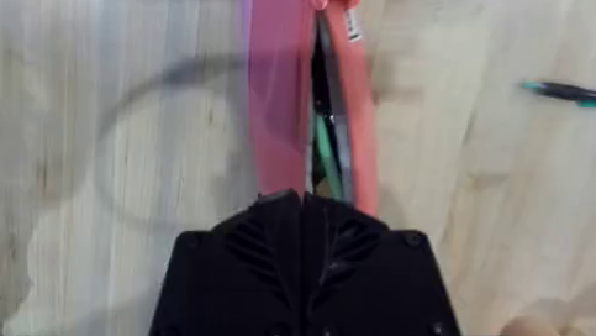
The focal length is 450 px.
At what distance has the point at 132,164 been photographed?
0.361 metres

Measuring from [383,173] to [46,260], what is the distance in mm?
292

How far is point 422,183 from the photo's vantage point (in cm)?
38.4

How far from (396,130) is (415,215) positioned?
0.078 metres

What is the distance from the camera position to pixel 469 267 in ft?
1.344

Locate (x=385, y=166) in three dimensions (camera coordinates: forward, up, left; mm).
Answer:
(377, 1, -73)

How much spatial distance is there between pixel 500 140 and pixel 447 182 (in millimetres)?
56

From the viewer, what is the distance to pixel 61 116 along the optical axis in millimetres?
346

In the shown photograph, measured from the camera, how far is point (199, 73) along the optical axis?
1.136 ft

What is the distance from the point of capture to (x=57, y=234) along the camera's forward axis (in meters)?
0.372

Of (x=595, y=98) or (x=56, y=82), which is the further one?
(x=595, y=98)

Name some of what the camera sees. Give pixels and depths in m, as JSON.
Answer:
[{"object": "bag", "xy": [273, 71], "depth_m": 0.282}]

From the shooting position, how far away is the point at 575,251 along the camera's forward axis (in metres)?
0.414

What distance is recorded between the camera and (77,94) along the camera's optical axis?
34.3cm

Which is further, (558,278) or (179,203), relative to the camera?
(558,278)

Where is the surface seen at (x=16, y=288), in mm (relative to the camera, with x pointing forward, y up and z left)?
(383, -103, 240)

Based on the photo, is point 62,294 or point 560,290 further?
point 560,290

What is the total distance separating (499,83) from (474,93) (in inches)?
0.84
